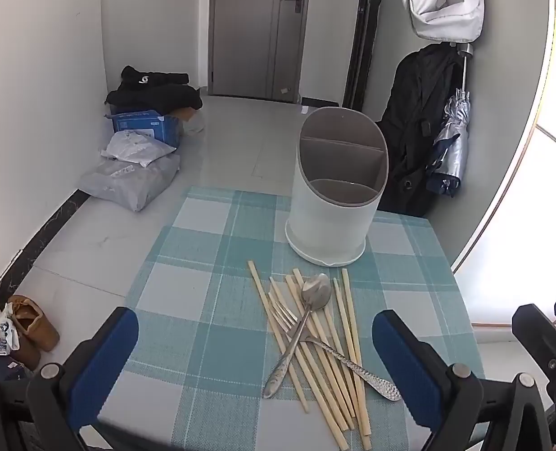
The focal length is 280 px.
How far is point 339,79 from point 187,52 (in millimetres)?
1328

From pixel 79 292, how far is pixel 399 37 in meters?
1.438

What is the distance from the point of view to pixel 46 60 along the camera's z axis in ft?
1.963

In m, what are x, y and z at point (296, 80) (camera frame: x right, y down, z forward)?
(0.187, -1.321, 2.282)

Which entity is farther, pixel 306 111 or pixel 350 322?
pixel 306 111

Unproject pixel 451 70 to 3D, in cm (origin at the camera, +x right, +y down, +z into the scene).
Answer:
(37.2, -32.4, 43.0)

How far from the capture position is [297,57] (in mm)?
2132

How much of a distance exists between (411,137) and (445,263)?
276 mm

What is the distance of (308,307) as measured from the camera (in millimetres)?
295

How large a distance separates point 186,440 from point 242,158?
4.550 feet

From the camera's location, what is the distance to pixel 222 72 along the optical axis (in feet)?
7.483

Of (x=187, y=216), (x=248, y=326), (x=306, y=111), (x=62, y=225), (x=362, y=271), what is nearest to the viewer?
(x=248, y=326)

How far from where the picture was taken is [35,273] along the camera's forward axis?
70.5 cm

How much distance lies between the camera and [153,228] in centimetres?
95.9

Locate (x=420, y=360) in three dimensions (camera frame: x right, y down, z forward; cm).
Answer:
(4.6, 4.1, 7.1)

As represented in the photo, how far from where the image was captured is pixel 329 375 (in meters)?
0.238

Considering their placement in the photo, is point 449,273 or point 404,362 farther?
point 449,273

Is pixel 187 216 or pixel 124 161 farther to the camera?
pixel 124 161

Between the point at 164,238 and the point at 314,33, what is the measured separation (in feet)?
7.781

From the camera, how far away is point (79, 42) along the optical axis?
2.378 ft

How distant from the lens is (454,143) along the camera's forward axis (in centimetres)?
44.7

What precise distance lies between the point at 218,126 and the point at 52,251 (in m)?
1.341

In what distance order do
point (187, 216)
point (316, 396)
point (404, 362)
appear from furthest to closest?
point (187, 216)
point (316, 396)
point (404, 362)
